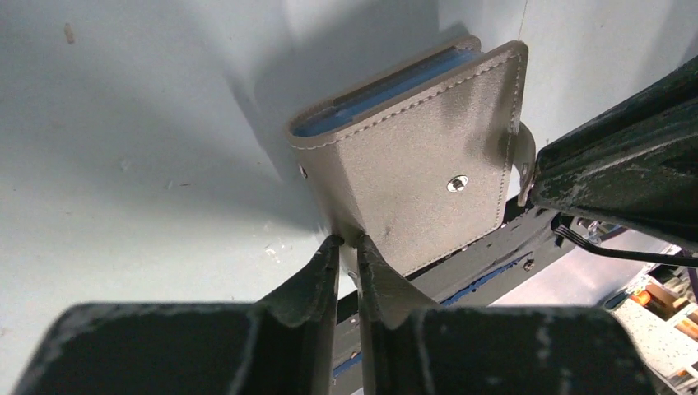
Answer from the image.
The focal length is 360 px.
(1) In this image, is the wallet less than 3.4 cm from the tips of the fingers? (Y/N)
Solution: N
